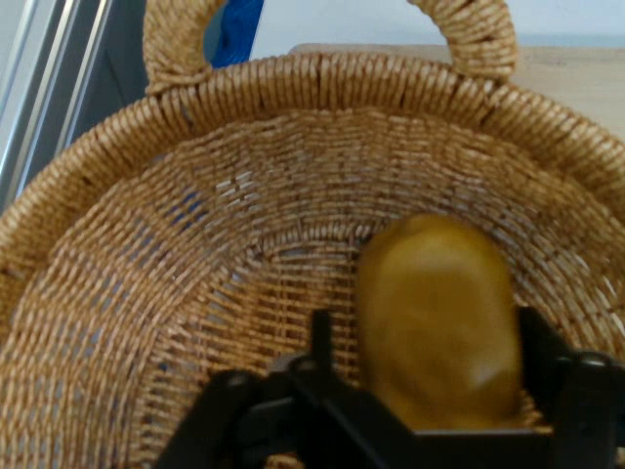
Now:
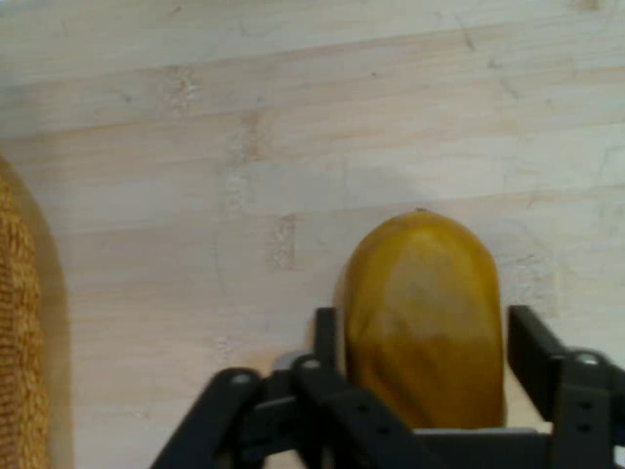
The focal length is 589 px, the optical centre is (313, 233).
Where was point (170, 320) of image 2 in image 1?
out of view
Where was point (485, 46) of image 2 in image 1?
out of view
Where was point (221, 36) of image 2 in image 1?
out of view
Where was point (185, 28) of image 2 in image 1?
out of view
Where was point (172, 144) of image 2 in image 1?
out of view
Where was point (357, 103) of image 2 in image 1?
out of view
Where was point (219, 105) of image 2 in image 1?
out of view
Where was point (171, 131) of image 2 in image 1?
out of view
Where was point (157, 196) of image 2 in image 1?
out of view
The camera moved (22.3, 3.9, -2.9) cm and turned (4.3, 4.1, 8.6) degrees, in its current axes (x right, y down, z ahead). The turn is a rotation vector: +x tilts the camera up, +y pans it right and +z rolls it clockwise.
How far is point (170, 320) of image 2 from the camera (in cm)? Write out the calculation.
Same point in image 1: out of view, so can't triangulate
Estimated depth ≈ 24.3 cm
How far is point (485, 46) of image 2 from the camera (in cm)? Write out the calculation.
Same point in image 1: out of view, so can't triangulate
Estimated depth ≈ 24.5 cm
